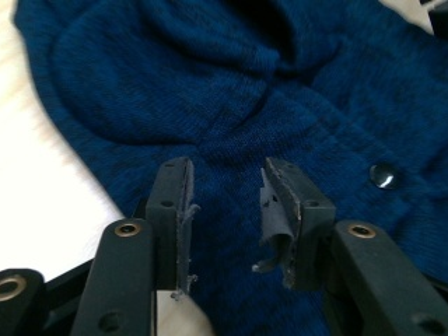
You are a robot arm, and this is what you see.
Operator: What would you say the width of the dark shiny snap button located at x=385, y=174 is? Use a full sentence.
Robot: The dark shiny snap button located at x=385, y=174 is roughly 12mm across.
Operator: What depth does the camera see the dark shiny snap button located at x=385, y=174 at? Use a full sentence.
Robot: From the viewpoint of this photo, the dark shiny snap button located at x=385, y=174 is 130mm away.
